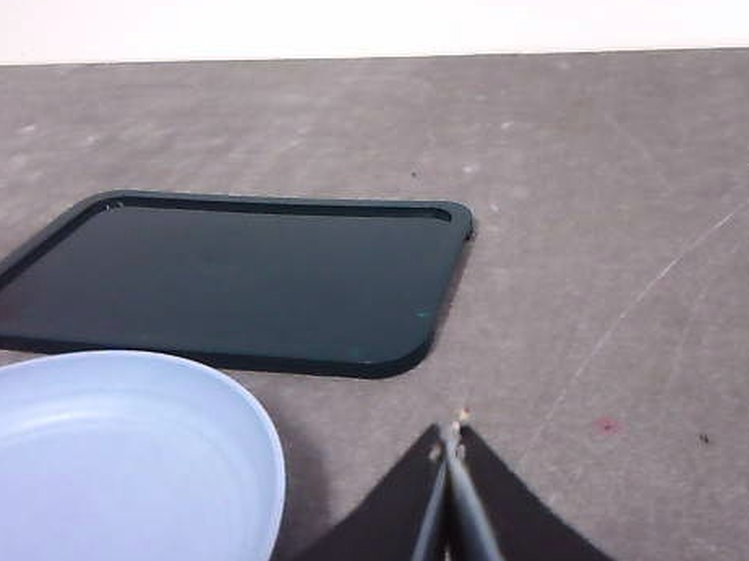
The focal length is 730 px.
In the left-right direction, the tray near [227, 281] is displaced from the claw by 12.0 cm left.
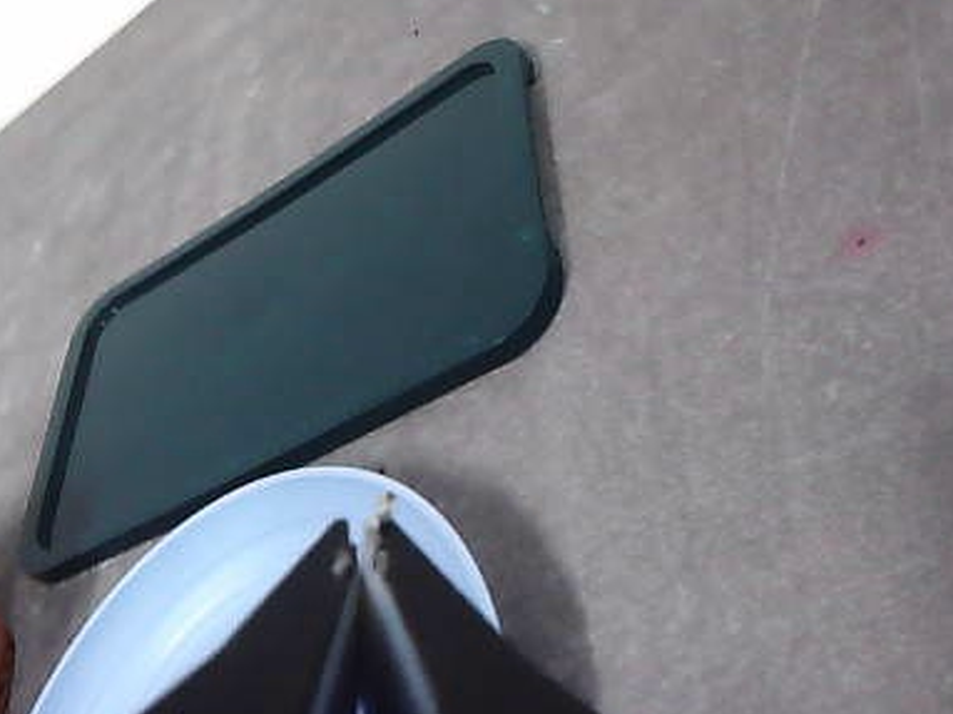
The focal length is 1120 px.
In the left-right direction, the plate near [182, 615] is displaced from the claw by 6.0 cm left.
